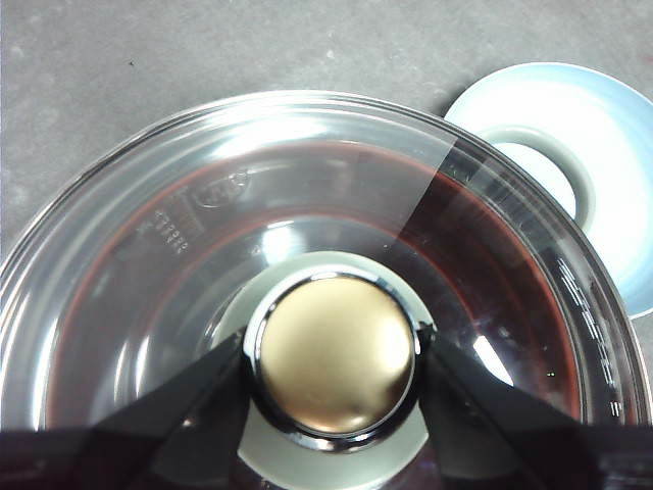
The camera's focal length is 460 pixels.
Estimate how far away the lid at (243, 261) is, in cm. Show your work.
True size ~ 22.8 cm
Edge pixels: (6, 261), (599, 261)
Size in the image = 599 - 6 = 593 px
Depth = focal length * true size / size in the image = 460 * 22.8 / 593 = 17.7 cm
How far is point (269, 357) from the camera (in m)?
0.106
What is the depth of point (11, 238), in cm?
31.9
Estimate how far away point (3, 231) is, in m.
0.321
